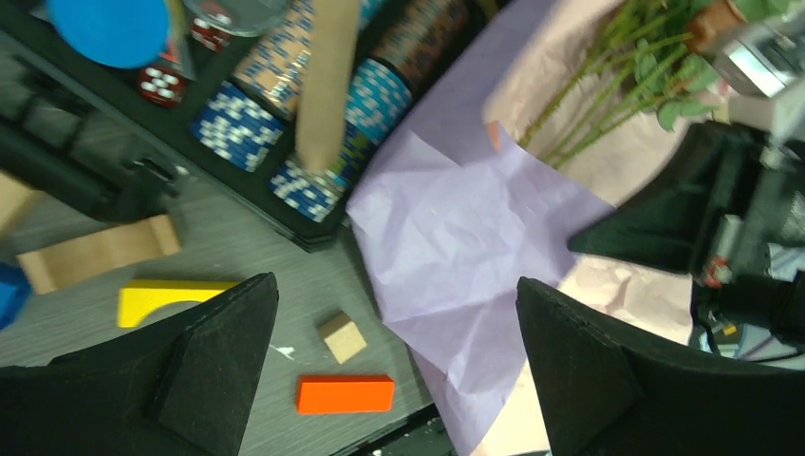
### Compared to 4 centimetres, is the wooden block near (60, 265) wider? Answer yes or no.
no

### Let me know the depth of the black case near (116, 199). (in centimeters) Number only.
24.0

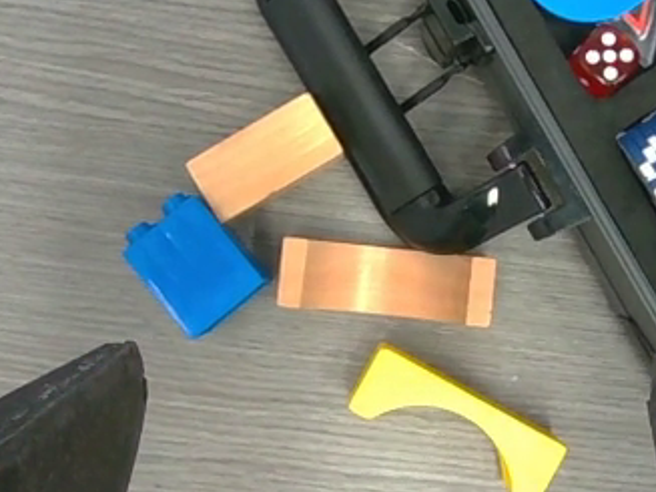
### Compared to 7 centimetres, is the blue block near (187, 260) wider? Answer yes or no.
no

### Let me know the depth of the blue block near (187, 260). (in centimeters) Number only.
29.3

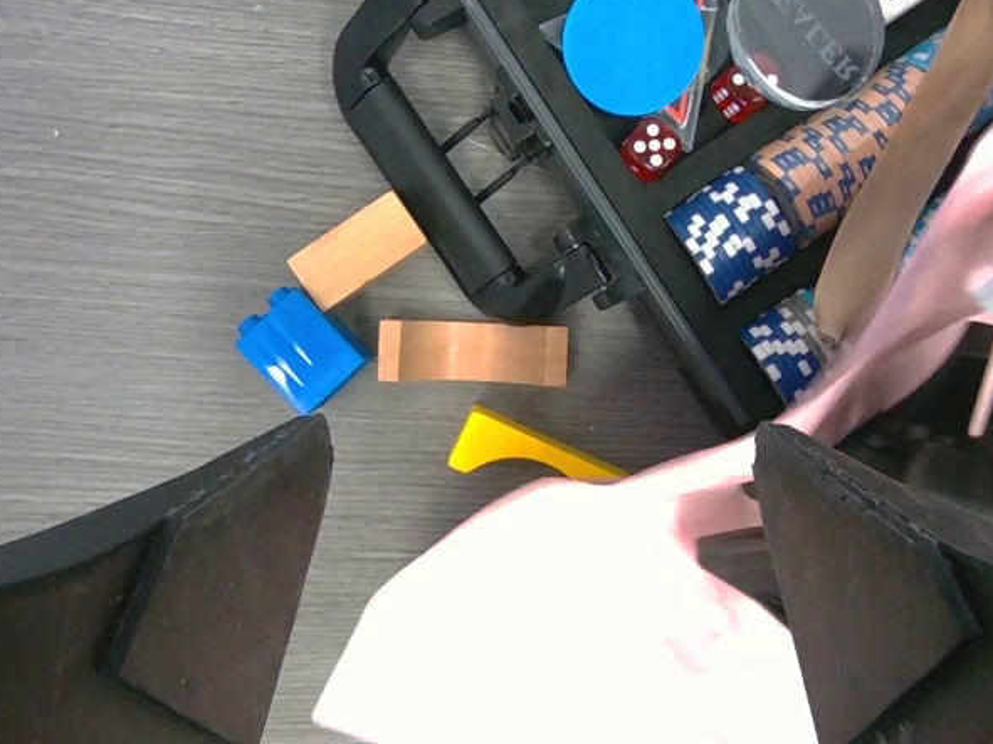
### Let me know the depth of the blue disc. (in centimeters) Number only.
25.5

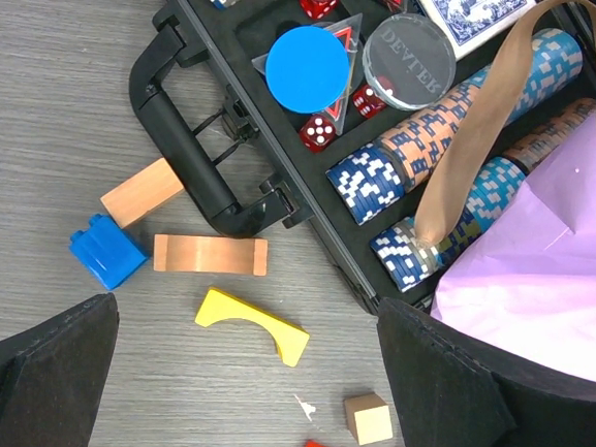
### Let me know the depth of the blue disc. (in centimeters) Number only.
26.5

